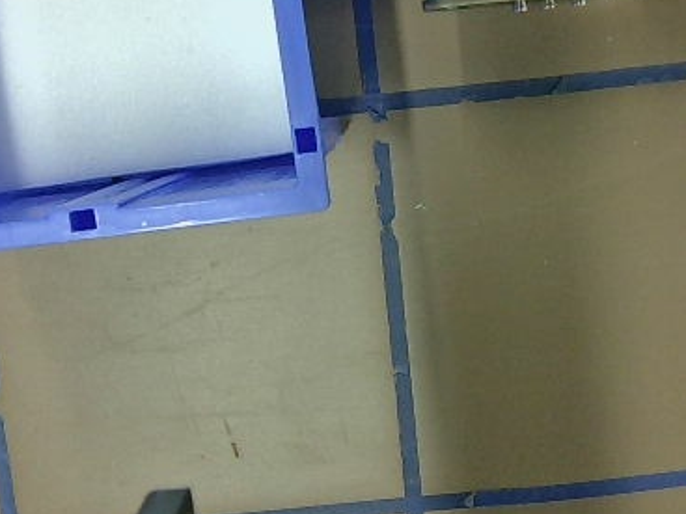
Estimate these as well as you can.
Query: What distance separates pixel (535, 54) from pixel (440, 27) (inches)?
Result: 2.1
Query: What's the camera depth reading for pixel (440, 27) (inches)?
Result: 18.0
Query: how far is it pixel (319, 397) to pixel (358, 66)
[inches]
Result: 7.5
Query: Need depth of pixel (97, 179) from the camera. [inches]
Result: 18.2
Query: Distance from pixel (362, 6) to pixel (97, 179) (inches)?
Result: 6.6
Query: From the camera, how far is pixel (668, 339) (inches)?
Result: 19.0
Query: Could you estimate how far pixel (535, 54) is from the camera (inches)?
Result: 18.0
